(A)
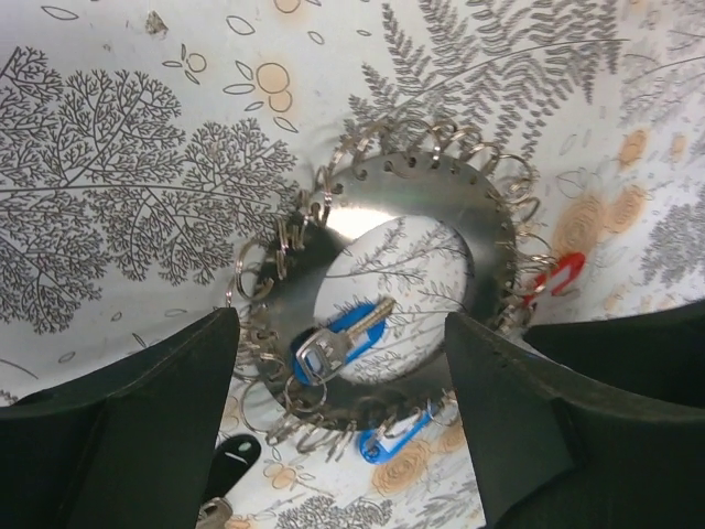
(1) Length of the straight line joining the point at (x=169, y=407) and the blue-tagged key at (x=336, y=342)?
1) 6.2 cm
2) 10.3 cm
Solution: 2)
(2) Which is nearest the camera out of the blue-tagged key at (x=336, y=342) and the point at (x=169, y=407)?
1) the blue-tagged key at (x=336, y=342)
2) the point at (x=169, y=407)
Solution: 2)
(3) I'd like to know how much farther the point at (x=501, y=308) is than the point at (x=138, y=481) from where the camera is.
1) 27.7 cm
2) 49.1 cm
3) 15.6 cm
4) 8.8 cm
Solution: 3)
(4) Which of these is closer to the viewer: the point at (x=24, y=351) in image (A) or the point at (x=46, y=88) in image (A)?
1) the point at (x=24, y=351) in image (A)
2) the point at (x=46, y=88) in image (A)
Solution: 2)
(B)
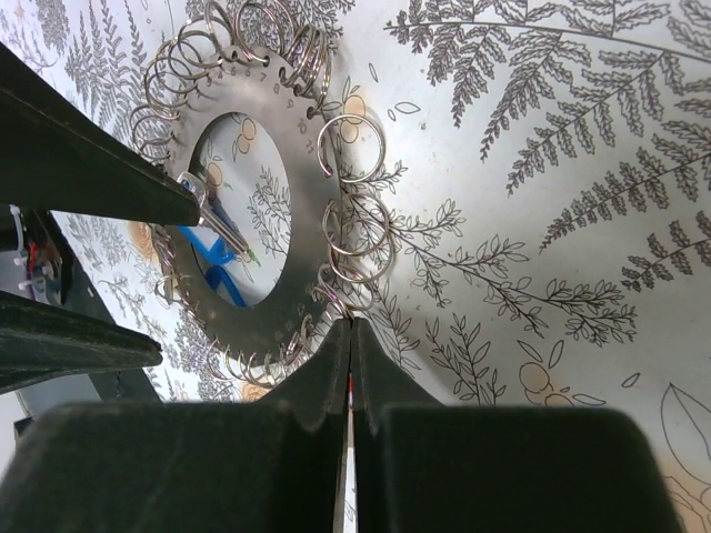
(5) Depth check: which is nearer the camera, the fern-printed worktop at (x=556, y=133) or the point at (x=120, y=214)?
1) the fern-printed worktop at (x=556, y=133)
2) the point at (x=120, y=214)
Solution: 1)
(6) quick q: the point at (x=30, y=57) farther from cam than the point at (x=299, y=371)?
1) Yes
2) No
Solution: 1)
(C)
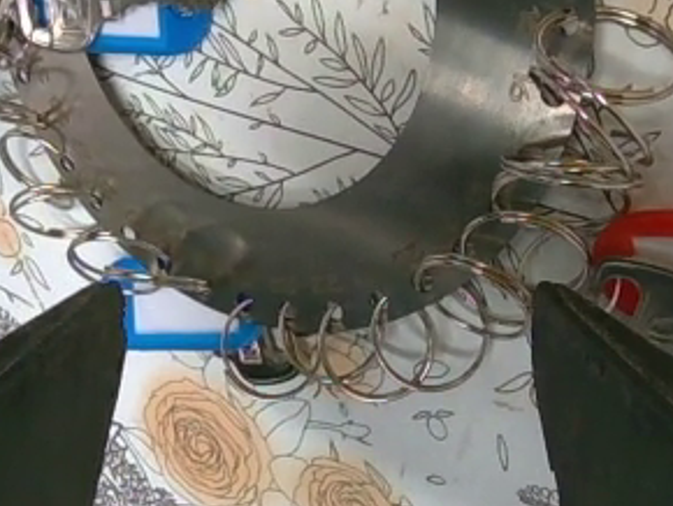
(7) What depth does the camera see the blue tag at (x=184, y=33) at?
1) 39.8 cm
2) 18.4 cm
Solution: 2)
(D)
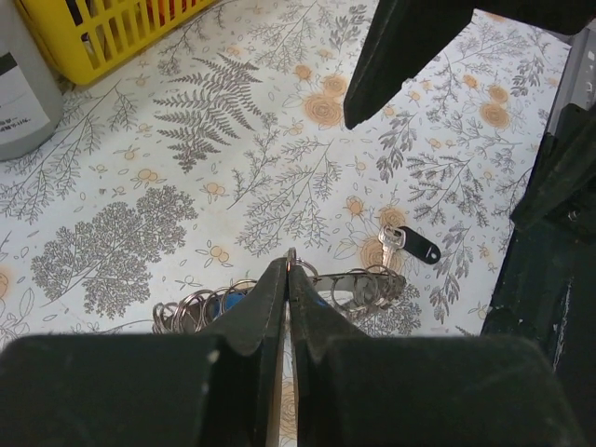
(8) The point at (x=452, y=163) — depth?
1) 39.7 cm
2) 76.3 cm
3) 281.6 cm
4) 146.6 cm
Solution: 1)
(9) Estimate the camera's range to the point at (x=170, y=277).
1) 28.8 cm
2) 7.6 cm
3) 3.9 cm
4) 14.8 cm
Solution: 1)
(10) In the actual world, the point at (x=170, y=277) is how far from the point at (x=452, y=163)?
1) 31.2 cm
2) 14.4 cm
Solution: 1)
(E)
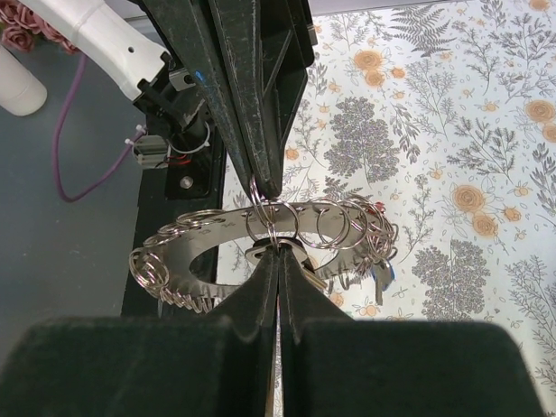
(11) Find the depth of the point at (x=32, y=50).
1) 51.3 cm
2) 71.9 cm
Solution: 2)
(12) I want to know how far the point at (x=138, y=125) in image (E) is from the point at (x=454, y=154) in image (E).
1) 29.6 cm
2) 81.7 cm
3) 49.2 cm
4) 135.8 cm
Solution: 3)
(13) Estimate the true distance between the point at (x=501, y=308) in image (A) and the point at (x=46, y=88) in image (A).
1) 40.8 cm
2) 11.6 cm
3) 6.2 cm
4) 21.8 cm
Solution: 4)
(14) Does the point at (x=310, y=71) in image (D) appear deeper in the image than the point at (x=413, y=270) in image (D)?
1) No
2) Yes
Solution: 2)
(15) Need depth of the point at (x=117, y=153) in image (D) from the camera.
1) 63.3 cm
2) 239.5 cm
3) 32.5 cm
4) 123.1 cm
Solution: 3)
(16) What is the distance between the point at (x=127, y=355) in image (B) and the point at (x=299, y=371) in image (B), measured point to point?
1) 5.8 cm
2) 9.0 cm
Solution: 1)
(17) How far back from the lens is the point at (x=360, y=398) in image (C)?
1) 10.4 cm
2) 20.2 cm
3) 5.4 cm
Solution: 2)
